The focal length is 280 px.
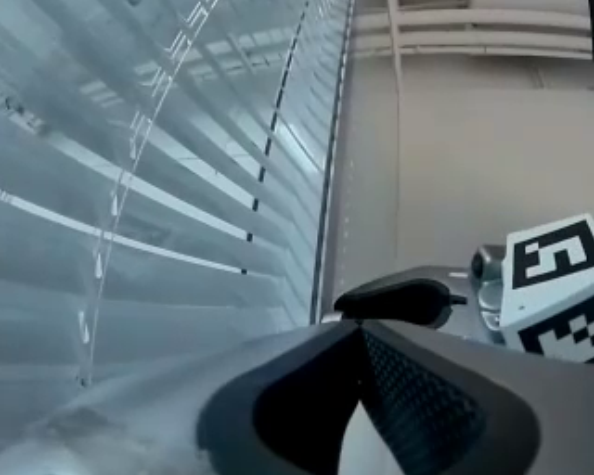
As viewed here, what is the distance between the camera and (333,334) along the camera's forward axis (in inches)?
3.97

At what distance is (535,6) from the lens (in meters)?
0.79

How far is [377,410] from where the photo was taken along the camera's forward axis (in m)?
0.10

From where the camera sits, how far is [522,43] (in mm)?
935

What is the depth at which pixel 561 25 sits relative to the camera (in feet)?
2.53

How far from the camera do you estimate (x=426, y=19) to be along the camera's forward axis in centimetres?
101.3

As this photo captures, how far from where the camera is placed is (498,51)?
101.4cm

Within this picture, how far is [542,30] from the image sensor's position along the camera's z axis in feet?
2.85

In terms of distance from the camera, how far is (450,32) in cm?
104.5
